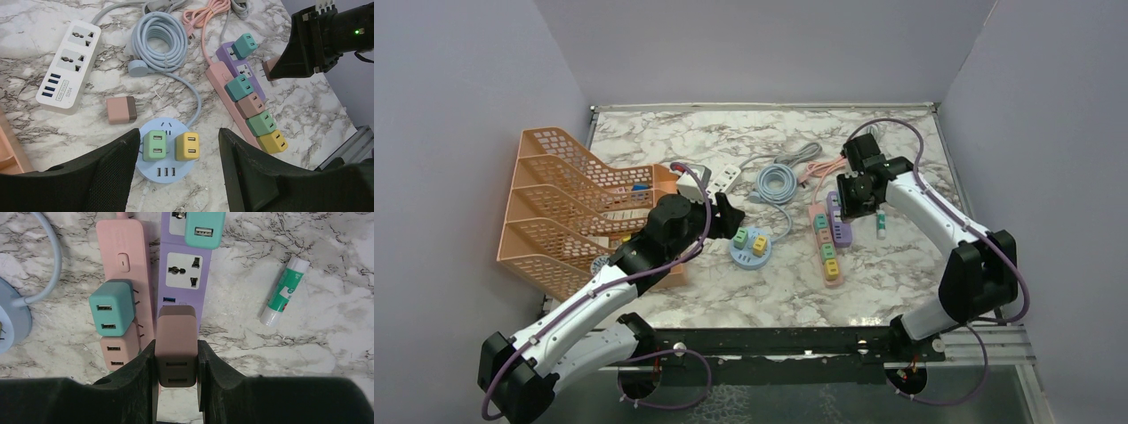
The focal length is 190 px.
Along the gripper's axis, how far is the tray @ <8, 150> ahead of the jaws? Approx. 2.9 centimetres.
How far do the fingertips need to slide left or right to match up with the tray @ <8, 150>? Left: 21.2 centimetres.
